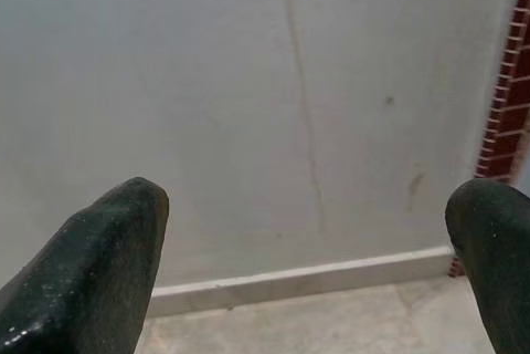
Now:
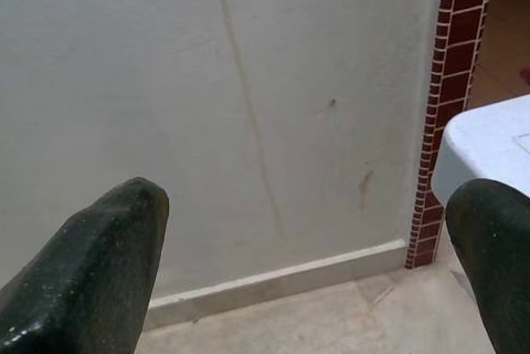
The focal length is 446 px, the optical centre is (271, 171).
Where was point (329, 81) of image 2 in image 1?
[388, 77]
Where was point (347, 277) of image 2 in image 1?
[386, 279]
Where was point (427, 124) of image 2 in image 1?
[488, 129]
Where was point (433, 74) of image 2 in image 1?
[500, 77]
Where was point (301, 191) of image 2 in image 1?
[349, 189]
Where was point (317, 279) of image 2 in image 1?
[356, 278]
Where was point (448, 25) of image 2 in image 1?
[523, 26]
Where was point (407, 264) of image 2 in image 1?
[451, 273]
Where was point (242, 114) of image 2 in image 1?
[296, 106]
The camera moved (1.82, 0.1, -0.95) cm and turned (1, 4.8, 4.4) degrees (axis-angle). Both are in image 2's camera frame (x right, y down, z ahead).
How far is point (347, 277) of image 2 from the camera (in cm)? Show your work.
In image 1: (386, 279)
Lens distortion: small
Corrected for the turn = (386, 279) rotated by (-1, -4.8, -4.4) degrees = (355, 278)
Parallax in x = 355 - 347 = 8 px, too small to triangulate
Estimated depth ≈ 97.3 cm
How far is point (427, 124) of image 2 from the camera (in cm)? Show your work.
In image 1: (488, 129)
Lens distortion: small
Corrected for the turn = (488, 129) rotated by (-1, -4.8, -4.4) degrees = (440, 124)
Parallax in x = 440 - 427 = 13 px
Pixels from centre = 440 - 271 = 169 px
Depth = (focal length × move right - pixels from centre × move ahead) / parallax = (446 × 1.82 - 169 × (-0.95)) / 13 = (811.72 - (-160.55)) / 13 = 972.27 / 13 = 74.8 cm
